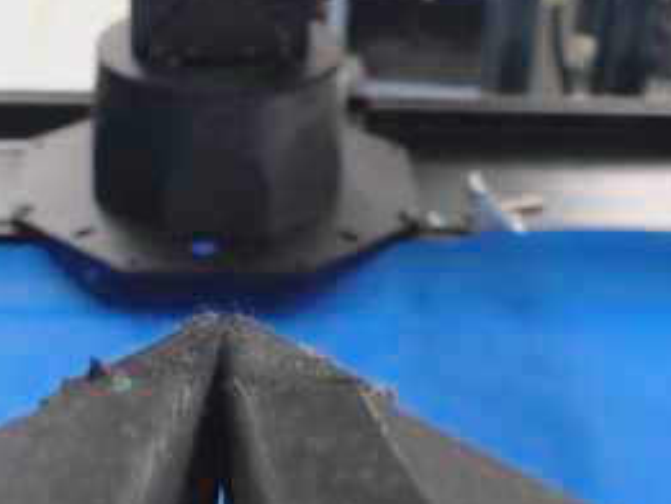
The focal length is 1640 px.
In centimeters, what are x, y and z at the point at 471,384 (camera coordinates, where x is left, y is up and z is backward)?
(-5.8, -5.7, -70.7)

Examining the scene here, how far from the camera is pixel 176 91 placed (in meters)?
0.77

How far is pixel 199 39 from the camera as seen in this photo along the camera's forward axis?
2.601ft

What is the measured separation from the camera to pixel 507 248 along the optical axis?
814 millimetres

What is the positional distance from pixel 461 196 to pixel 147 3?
0.21 m

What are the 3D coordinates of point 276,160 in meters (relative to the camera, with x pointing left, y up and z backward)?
(0.028, 0.044, -0.789)

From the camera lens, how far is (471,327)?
2.460ft

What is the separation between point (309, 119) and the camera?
2.608ft

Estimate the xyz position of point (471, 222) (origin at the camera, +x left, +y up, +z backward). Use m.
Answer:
(-0.071, 0.015, -0.862)

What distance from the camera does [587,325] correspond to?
75.8 cm

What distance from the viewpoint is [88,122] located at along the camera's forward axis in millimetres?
909

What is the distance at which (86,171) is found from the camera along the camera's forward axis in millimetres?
851

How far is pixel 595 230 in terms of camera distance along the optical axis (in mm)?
813

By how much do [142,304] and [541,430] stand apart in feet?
0.64

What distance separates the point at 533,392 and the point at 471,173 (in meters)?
0.24

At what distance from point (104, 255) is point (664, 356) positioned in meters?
0.26
